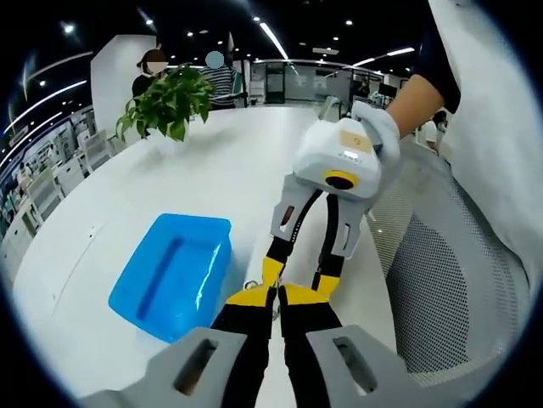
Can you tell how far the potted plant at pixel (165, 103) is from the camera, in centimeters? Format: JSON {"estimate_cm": 40.3}
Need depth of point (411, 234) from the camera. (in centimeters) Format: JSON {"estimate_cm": 23.5}
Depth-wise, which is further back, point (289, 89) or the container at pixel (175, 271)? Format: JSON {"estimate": "point (289, 89)"}
